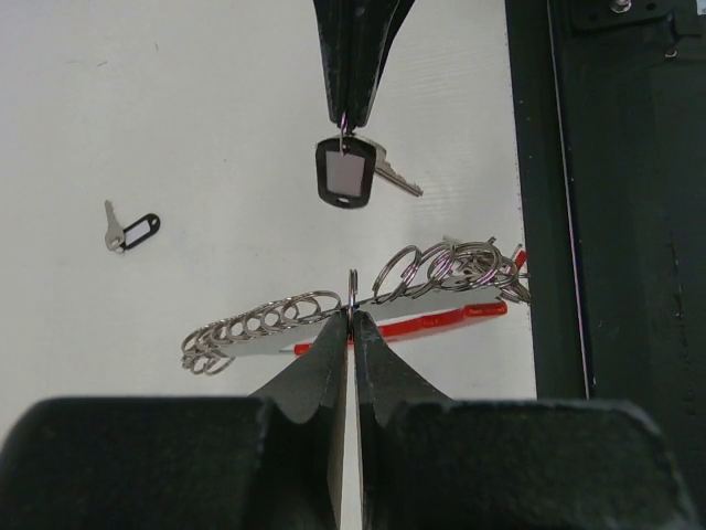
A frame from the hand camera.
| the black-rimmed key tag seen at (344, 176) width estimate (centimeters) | 2.2 |
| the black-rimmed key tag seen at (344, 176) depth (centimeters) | 16.2 |
